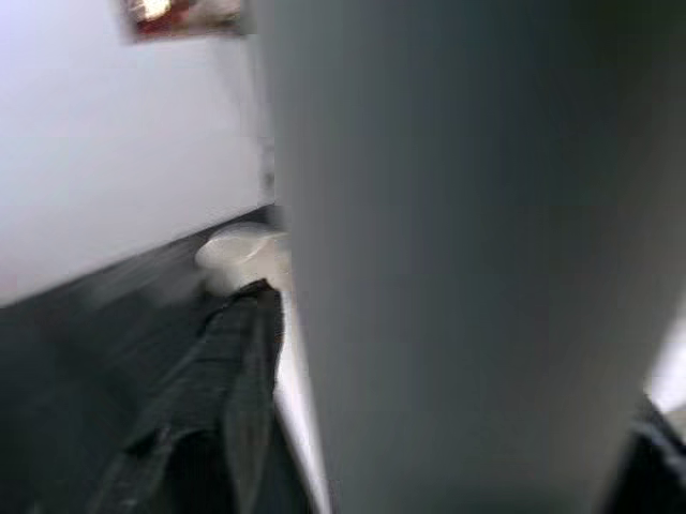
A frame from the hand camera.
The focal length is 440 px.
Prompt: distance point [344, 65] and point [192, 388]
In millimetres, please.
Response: Approximately 50 millimetres.

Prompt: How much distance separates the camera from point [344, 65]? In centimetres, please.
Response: It's about 4.3 centimetres away.

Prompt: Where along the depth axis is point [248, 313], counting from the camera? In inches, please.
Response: Roughly 3.2 inches from the viewpoint.

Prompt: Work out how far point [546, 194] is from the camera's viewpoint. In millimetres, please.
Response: 43 millimetres, roughly.

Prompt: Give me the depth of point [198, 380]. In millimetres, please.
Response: Depth: 65 millimetres.

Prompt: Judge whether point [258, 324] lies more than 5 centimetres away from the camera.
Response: Yes

